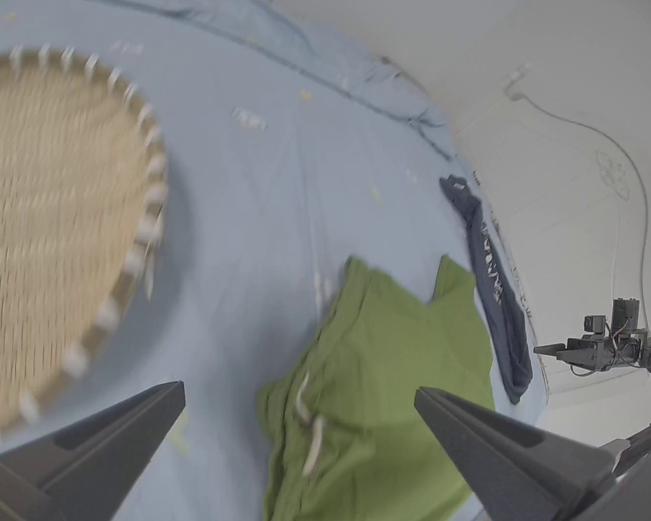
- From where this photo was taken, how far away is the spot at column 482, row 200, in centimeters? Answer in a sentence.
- Seen from the camera, the spot at column 482, row 200 lies at a depth of 100.7 cm.
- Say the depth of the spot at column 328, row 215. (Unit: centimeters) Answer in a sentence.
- The spot at column 328, row 215 sits 32.1 cm from the camera.
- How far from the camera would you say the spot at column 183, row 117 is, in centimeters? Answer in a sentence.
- The estimated depth of the spot at column 183, row 117 from the camera is 24.1 cm.
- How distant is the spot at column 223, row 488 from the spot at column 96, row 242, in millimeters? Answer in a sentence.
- The segment joining the spot at column 96, row 242 and the spot at column 223, row 488 has a length of 202 mm.
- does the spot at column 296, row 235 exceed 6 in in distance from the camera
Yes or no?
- yes
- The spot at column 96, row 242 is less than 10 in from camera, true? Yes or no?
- yes
